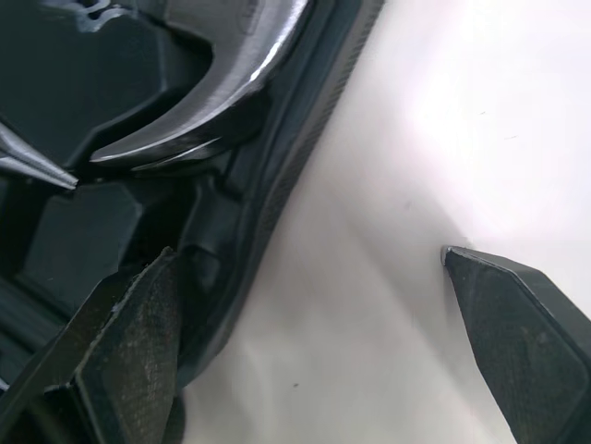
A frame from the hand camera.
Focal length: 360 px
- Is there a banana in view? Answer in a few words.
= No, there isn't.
- Estimate the true distance between the cream tabletop at <462, 112> and pixel <500, 281>. Use inches. Digits only.
= 2.0
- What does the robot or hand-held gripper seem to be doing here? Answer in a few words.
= Reaching near an open tool case
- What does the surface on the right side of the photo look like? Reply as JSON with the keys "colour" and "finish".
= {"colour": "white", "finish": "smooth and slightly shiny"}
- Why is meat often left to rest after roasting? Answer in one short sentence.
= Resting helps the meat keep its juices when it is cut.
- In this picture, how far from the camera is the cream tabletop at <462, 112>? Use inches. Digits only.
= 4.0
- depth from camera for pixel <177, 19>
Use inches. Digits only.
= 3.3
